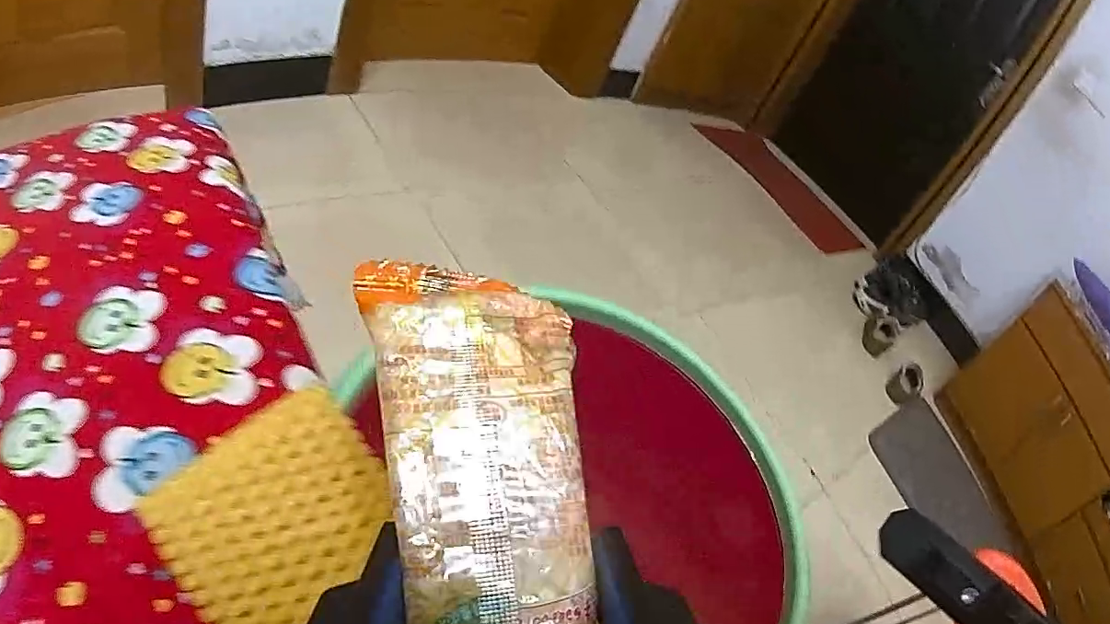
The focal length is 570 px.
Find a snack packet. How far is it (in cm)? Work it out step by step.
Position in the image: (472, 356)
Edges: (392, 489), (580, 461)
Size in pixels = sqrt((580 - 392)^2 + (489 - 461)^2) = 190 px
Physical size ≈ 3.7 cm
Distance from the camera = focal length * physical size / size in pixels = 570 * 3.7 / 190 = 11.1 cm
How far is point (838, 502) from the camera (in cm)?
103.3
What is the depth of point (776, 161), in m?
2.12
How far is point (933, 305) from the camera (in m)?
1.72
